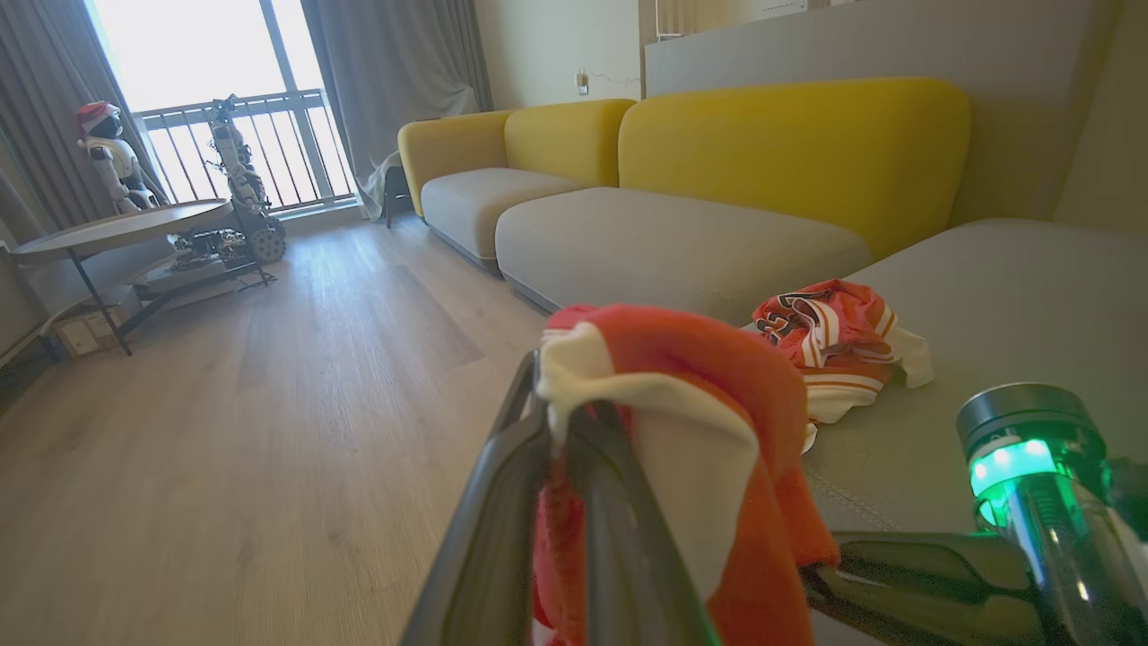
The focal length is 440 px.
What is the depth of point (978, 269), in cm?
69.1
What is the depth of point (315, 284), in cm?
225.3
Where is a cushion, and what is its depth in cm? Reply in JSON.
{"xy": [468, 198], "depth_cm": 199.3}
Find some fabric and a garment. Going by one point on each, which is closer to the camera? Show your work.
Fabric: pixel (599, 245), depth ≈ 113.4 cm
Garment: pixel (830, 326), depth ≈ 44.3 cm
Comparison: 44.3 < 113.4
Closer: garment
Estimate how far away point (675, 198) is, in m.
1.39
